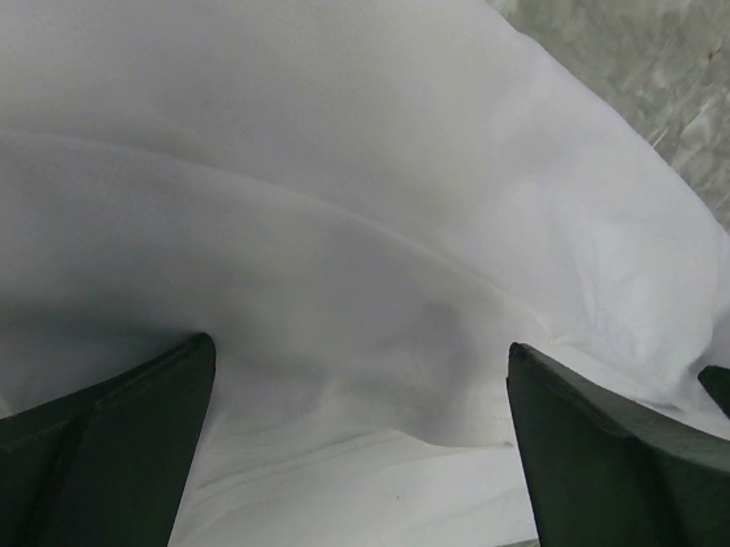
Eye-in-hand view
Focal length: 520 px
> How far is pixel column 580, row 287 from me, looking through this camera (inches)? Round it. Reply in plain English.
From the look of it, pixel column 580, row 287 is 9 inches from the camera.
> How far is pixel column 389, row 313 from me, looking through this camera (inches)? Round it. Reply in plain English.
From the look of it, pixel column 389, row 313 is 7 inches from the camera.
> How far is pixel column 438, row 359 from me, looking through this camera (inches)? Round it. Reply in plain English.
From the look of it, pixel column 438, row 359 is 8 inches from the camera.
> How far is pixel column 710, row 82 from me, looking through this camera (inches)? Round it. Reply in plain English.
From the look of it, pixel column 710, row 82 is 9 inches from the camera.
